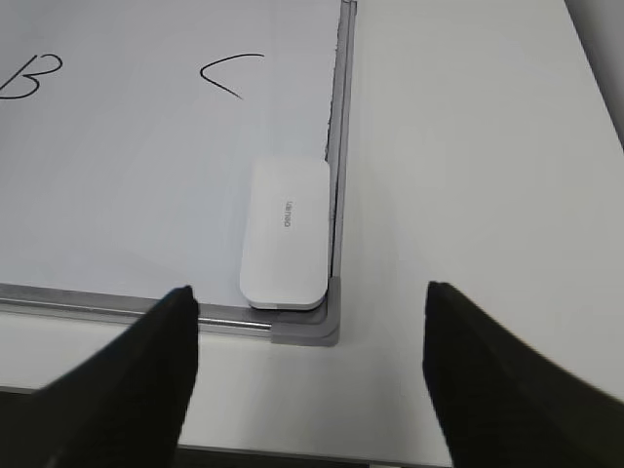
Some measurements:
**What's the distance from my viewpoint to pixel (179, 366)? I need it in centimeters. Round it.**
10 cm.

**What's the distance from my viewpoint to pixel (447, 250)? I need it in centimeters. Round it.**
38 cm.

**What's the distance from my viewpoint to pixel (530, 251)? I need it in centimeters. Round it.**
39 cm.

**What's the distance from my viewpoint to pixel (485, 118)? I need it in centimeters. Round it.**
47 cm.

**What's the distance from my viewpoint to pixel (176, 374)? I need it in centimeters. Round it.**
10 cm.

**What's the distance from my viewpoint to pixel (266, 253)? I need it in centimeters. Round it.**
33 cm.

